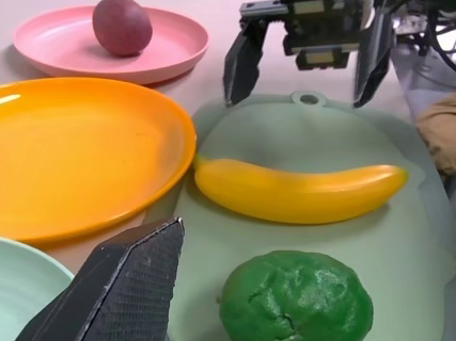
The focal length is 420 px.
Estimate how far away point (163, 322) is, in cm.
8.9
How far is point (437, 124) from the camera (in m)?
1.012
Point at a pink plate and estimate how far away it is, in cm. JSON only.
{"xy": [58, 41], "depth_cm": 45.6}
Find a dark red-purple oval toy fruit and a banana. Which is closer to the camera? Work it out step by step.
Dark red-purple oval toy fruit: at (122, 25), depth ≈ 42.2 cm
Banana: at (257, 192), depth ≈ 26.9 cm
Comparison: 26.9 < 42.2
Closer: banana
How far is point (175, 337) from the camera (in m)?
0.200
